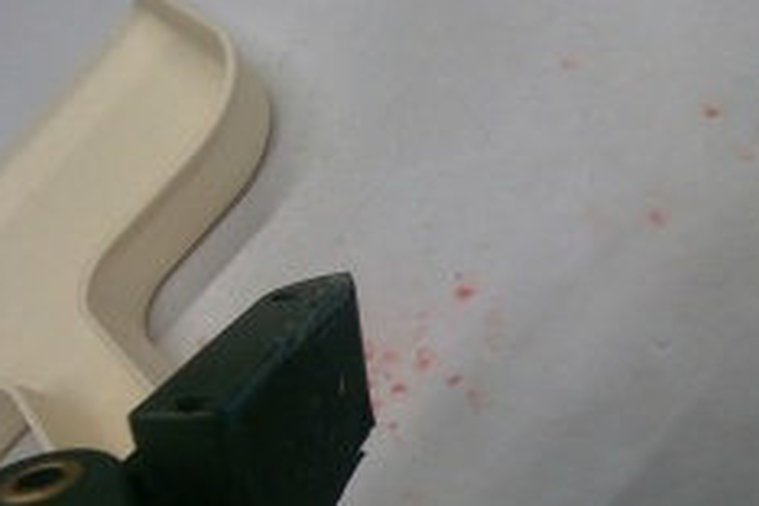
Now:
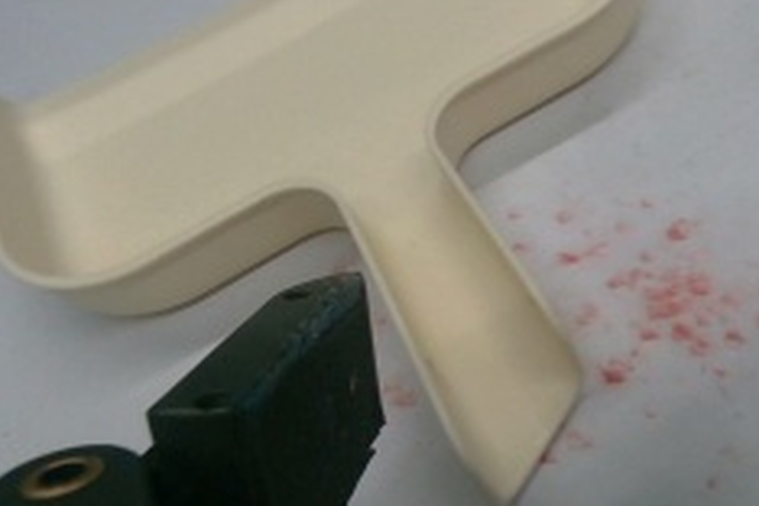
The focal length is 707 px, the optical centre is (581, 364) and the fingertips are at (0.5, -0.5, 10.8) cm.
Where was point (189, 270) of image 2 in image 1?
out of view
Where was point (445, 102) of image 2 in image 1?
[94, 270]
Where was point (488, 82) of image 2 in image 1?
[131, 236]
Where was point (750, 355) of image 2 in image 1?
[415, 400]
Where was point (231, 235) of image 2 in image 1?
out of view
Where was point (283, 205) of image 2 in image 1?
out of view
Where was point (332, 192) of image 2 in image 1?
[8, 389]
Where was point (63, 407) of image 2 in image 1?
out of view
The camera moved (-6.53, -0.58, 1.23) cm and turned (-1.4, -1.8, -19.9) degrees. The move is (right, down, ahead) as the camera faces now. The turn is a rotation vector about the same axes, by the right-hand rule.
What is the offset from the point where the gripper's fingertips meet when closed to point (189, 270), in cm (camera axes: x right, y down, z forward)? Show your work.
In image 1: out of view, so can't triangulate
Depth by eye ≈ 16.2 cm
Right of the camera = (x − centre x) × depth / focal length = (189 − 581) × 16.2 / 707 = -9.0 cm
Down from the camera = (y − centre y) × depth / focal length = (270 − 364) × 16.2 / 707 = -2.2 cm
Offset = (right, down, depth) − fingertips = (-9.0, -2.2, 16.2) − (0.5, -0.5, 10.8) = (-9.5, -1.7, 5.4) cm
Between the fingers? no
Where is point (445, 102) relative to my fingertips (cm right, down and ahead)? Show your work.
In image 1: (94, 270)
Lens distortion: small
Corrected for the turn = (94, 270) rotated by (1.4, 1.8, 19.9) degrees = (185, 100)
Shift in x = 185 − 445 = -260 px
Pixels from centre = 185 − 581 = -396 px
Depth = (focal length × move right − pixels from centre × move ahead) / shift = (707 × (-6.53) − (-396) × 1.23) / (-260) = (-4616.71 − (-487.08)) / (-260) = -4129.63 / (-260) = 15.9 cm
Right of the camera = (x − centre x) × depth / focal length = (445 − 581) × 15.9 / 707 = -3.1 cm
Down from the camera = (y − centre y) × depth / focal length = (102 − 364) × 15.9 / 707 = -5.9 cm
Offset = (right, down, depth) − fingertips = (-3.1, -5.9, 15.9) − (0.5, -0.5, 10.8) = (-3.6, -5.4, 5.1) cm
Between the fingers? no
